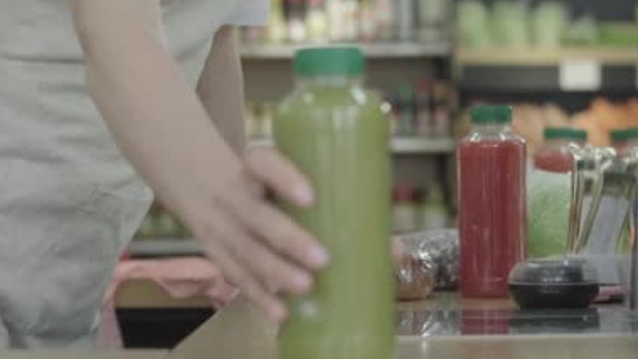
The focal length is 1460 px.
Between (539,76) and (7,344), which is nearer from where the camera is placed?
(7,344)

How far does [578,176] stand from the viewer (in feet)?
6.66

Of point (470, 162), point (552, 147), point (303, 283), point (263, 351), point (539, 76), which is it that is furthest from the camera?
point (539, 76)

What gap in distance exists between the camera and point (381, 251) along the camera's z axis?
953 mm

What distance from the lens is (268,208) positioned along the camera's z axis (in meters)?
0.91

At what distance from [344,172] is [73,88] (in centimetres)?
89

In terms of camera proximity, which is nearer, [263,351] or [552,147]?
[263,351]

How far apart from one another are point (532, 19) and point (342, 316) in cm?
478

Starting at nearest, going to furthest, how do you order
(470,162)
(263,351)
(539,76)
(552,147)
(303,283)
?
(303,283) → (263,351) → (470,162) → (552,147) → (539,76)

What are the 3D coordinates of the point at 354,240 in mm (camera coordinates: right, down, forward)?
(23, 39, 938)

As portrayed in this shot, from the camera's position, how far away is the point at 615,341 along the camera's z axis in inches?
46.6

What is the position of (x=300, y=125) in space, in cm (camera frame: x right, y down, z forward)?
(-1, -3, 94)

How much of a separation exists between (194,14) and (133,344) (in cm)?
87

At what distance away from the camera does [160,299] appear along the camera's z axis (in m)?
2.40

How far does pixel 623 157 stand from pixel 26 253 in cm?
82

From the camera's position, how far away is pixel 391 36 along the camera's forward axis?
5.45 m

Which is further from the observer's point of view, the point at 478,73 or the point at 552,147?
the point at 478,73

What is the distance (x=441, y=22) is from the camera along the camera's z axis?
18.1 ft

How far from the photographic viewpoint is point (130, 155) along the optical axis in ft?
3.33

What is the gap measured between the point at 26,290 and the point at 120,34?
31.0 inches

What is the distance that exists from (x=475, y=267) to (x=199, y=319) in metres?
0.80

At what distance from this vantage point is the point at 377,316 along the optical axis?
95cm

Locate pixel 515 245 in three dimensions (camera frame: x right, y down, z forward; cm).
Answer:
(24, 8, 176)
